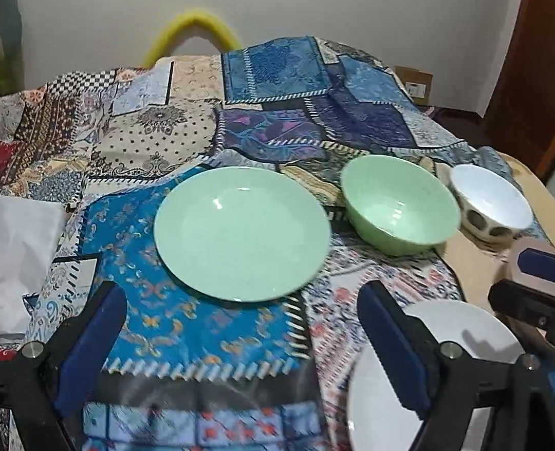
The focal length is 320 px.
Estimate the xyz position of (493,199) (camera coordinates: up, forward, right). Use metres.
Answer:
(0.032, 0.406, 0.338)

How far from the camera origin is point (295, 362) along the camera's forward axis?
245 mm

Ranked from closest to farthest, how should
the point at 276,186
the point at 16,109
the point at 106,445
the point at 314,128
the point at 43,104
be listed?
the point at 106,445, the point at 276,186, the point at 314,128, the point at 16,109, the point at 43,104

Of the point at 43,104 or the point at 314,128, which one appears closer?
the point at 314,128

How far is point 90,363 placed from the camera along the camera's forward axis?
0.075 metres

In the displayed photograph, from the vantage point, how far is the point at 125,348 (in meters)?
0.222

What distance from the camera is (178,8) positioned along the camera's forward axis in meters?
1.150

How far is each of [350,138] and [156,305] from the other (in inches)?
15.61

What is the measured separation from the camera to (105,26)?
109.9 centimetres

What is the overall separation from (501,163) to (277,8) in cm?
131.0

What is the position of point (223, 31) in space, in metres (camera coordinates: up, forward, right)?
(0.916, 1.278, -0.239)

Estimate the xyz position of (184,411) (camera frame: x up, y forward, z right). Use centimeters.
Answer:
(-14.3, 20.1, -6.6)

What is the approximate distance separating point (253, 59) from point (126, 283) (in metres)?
0.671

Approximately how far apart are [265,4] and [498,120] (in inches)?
72.60

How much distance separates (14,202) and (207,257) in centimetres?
41.4

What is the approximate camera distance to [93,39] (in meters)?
1.122

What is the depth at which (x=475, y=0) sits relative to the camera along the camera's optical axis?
4.416ft

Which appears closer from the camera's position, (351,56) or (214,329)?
(214,329)

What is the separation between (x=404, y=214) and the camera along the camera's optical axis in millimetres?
373

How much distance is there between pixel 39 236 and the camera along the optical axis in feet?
1.358

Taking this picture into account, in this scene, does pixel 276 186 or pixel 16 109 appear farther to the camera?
pixel 16 109

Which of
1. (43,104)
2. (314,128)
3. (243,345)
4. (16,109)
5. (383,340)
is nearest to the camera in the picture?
(383,340)

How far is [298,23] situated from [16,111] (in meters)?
1.325
